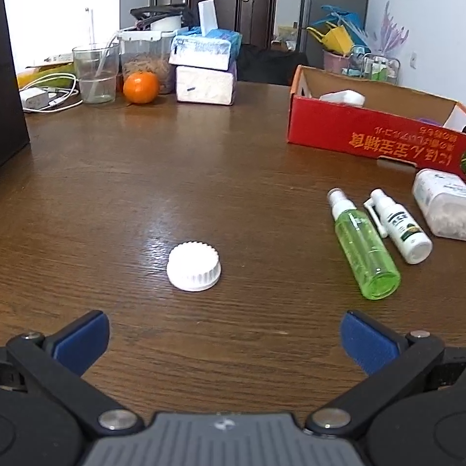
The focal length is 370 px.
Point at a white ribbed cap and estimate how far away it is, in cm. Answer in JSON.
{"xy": [193, 269], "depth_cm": 26.4}
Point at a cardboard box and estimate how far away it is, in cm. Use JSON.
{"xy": [392, 128], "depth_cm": 44.1}
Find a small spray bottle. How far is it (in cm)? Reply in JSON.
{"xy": [378, 277], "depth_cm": 25.2}
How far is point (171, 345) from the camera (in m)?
0.23
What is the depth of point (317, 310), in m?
0.26
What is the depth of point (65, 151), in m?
0.45
